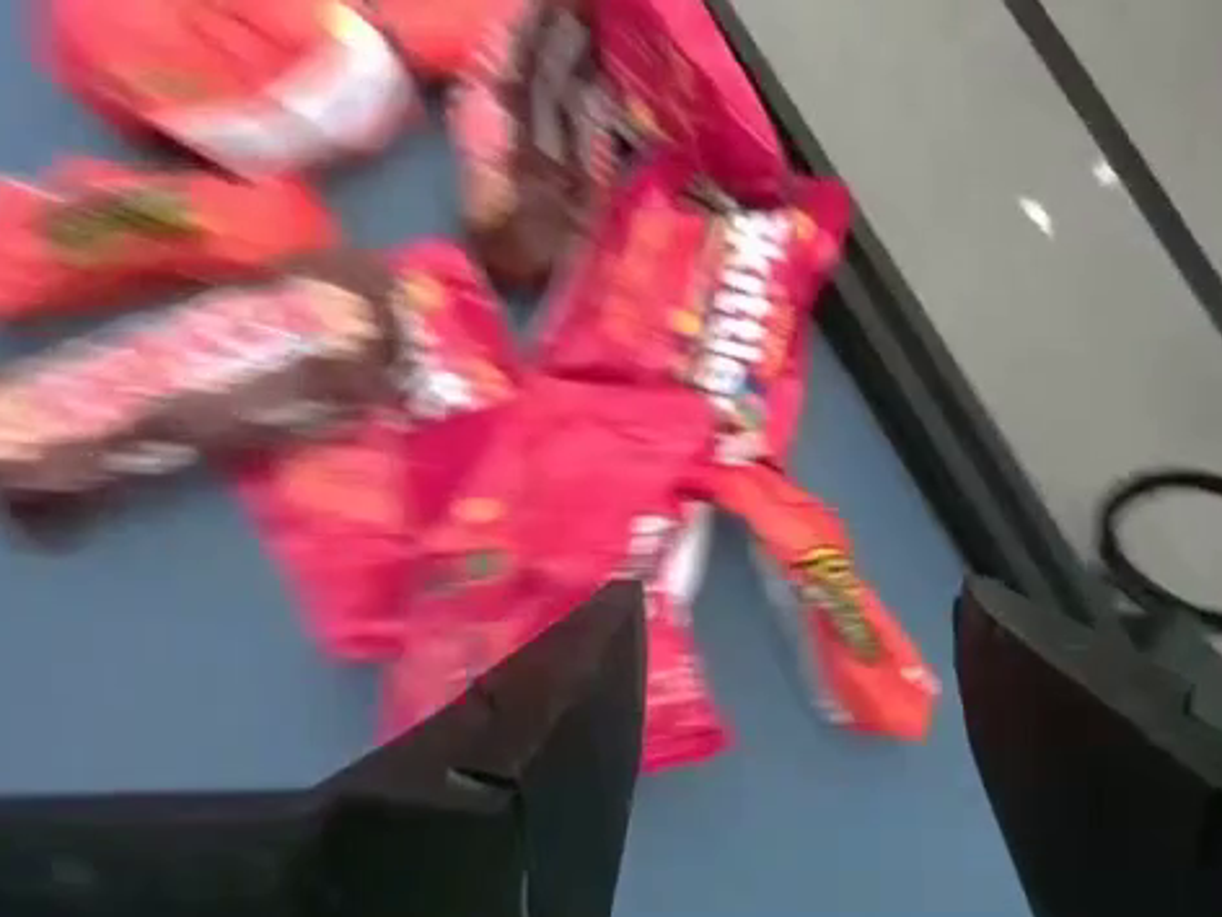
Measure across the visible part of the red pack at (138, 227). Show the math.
Real size ≈ 2.7 cm
Endpoints: (129, 169), (149, 294)
Apparent size = √((149 - 129)² + (294 - 169)²) = 127 px
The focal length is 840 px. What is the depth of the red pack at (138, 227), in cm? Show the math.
Distance from the camera = focal length · real size / apparent size = 840 · 2.7 / 127 = 17.9 cm
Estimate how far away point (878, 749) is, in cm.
21.4
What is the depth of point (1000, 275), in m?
1.300
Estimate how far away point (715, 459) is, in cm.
20.5
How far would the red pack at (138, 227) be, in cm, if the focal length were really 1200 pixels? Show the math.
Distance from the camera = focal length · real size / apparent size = 1200 · 2.7 / 127 = 25.5 cm
